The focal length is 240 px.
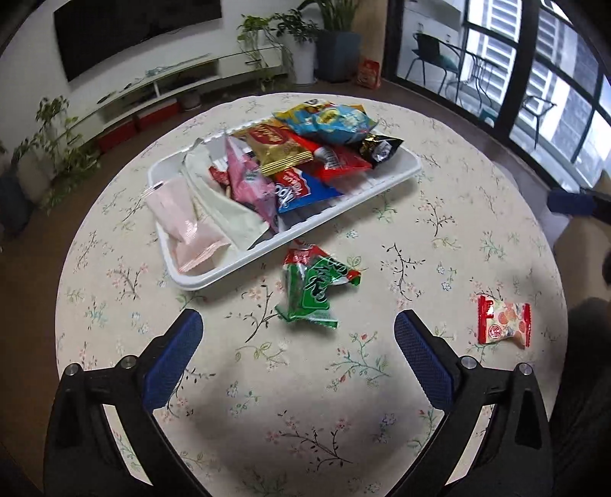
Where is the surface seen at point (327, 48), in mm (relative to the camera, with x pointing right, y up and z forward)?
(269, 1860, 1655)

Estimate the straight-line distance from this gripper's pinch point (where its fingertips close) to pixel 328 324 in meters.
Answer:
0.029

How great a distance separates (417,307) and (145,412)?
18.0 cm

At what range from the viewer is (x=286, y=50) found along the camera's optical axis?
1.605m

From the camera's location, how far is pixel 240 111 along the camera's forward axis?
1.278 ft

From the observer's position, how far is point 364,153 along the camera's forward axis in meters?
0.237

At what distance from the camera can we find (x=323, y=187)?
0.202 m

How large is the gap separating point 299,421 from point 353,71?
2.698 meters

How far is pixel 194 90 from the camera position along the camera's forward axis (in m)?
1.506

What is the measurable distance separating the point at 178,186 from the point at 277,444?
23.4 centimetres

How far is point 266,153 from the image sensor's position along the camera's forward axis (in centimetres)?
19.9

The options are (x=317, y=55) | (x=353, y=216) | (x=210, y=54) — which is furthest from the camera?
(x=317, y=55)

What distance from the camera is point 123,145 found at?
1.384 m

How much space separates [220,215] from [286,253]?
0.066m

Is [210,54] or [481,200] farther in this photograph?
[210,54]

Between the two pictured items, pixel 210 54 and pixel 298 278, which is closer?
pixel 298 278

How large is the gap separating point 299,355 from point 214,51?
2120 millimetres

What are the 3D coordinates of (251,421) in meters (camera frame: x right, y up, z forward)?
(-0.031, -0.115, 0.120)

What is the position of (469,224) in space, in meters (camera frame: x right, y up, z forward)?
(0.187, 0.023, 0.210)

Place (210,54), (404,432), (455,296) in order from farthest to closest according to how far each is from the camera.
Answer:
(210,54) → (455,296) → (404,432)

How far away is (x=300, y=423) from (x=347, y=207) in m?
0.163

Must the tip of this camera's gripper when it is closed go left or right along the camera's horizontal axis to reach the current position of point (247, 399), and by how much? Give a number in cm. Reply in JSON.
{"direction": "left", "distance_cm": 3.4}

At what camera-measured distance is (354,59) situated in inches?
70.58

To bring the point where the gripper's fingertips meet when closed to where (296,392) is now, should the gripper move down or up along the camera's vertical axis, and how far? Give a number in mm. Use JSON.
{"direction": "down", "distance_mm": 61}

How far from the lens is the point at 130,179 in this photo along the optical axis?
294 mm

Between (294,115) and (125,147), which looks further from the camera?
(125,147)

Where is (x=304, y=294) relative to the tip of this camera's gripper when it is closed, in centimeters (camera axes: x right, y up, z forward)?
(0.4, 0.4, 1.5)
